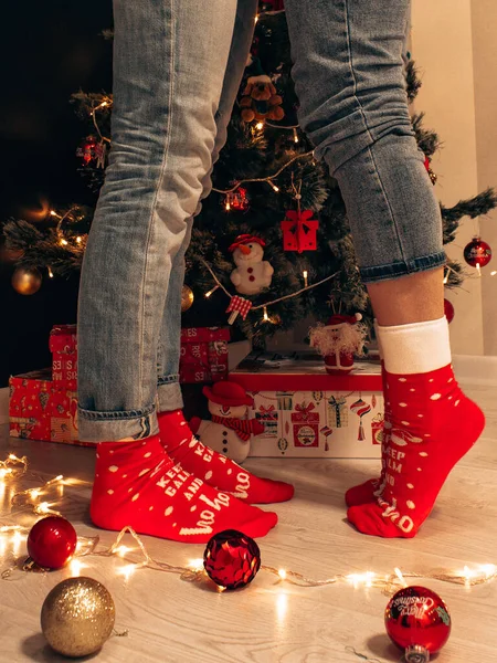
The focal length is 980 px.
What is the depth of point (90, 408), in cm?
122.1
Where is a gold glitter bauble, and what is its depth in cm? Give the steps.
Location: (77, 617)
Edges: (64, 655), (92, 578)
Size in the image = √((92 − 64)² + (655 − 578)²) = 82 px
True size ≈ 8.6 cm
Depth = focal length × true size ÷ size in the image = 980 × 8.6 ÷ 82 = 102.8 cm
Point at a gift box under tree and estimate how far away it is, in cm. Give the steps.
Location: (313, 407)
Edges: (230, 379), (381, 424)
Size in the image = √((381 − 230)² + (424 − 379)²) = 158 px
True size ≈ 27.4 cm
Depth = focal length × true size ÷ size in the image = 980 × 27.4 ÷ 158 = 169.9 cm
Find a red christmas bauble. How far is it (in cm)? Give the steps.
Location: (418, 622)
Edges: (408, 587), (427, 660)
Size in the image = √((427 − 408)² + (660 − 587)²) = 75 px
True size ≈ 7.8 cm
Depth = focal length × true size ÷ size in the image = 980 × 7.8 ÷ 75 = 101.9 cm
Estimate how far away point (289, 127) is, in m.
1.976
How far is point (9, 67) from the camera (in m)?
2.009
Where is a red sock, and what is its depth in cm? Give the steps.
Location: (418, 431)
Edges: (400, 535), (440, 321)
Size in the image = √((440 − 400)² + (535 − 321)²) = 218 px
True size ≈ 28.5 cm
Depth = focal length × true size ÷ size in the image = 980 × 28.5 ÷ 218 = 128.1 cm
